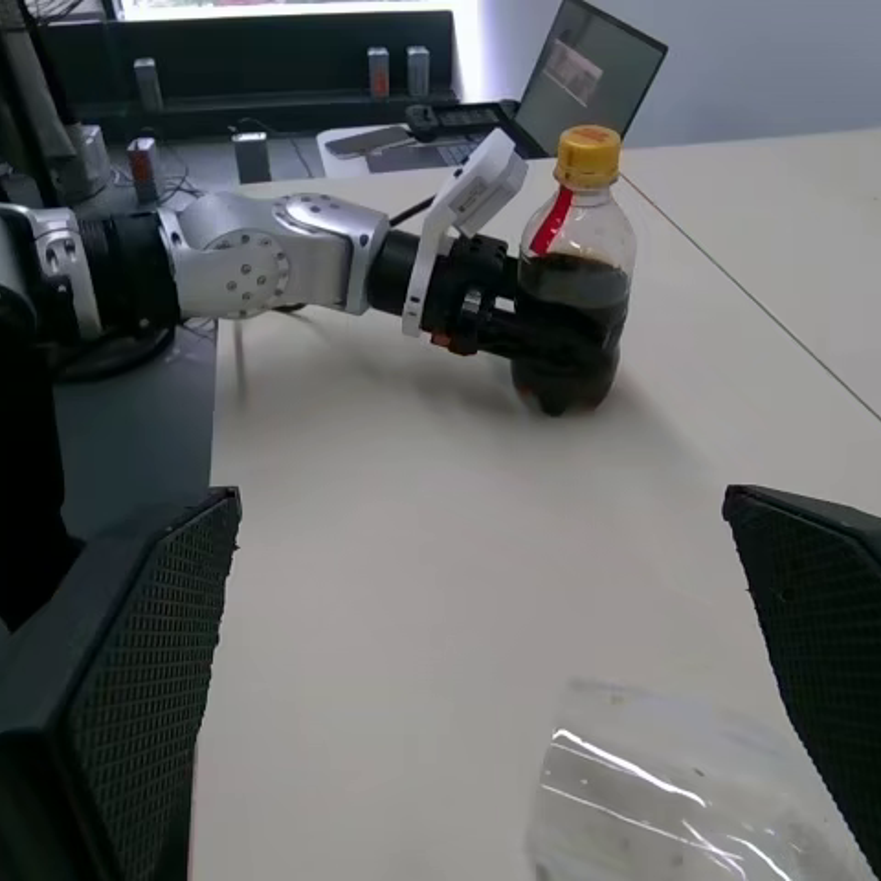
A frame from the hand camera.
Hey, how wide's the yellow cap? 30 mm
Please give distance of the bottle @ column 579, row 239 from the yellow cap @ column 588, row 151. 43 mm
